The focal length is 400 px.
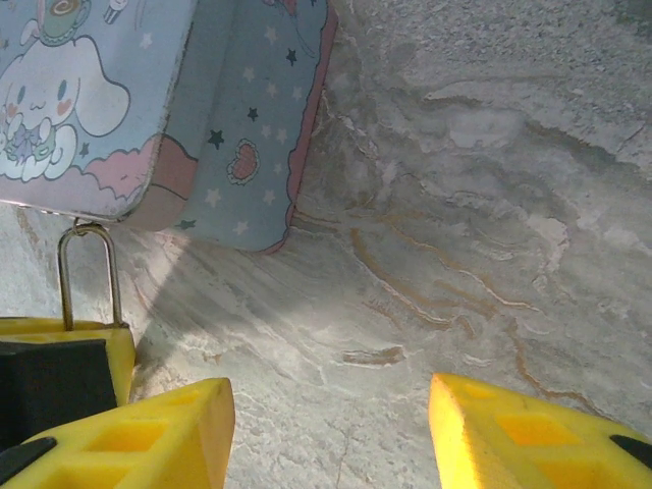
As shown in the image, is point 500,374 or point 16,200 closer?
point 500,374

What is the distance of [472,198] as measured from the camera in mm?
141

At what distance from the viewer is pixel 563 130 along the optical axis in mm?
130

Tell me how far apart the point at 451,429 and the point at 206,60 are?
120 mm

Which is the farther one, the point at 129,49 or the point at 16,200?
the point at 16,200

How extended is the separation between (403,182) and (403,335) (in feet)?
0.190

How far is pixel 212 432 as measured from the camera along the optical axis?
0.079 metres

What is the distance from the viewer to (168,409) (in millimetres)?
74

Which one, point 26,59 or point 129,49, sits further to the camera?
point 26,59

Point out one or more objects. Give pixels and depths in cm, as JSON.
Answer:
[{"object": "shackle", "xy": [88, 275], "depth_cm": 24.7}]

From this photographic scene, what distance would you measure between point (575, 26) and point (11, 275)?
0.372 meters

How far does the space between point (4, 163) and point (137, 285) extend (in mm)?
86

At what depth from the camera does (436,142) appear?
5.95 inches

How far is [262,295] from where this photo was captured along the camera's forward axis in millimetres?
178

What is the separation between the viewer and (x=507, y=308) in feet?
0.421

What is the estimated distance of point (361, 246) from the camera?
0.158m

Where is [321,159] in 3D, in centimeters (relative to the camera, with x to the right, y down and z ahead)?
(-0.3, -3.8, 17.6)

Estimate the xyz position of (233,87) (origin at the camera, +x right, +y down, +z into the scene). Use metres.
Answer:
(-0.032, -0.055, 0.137)
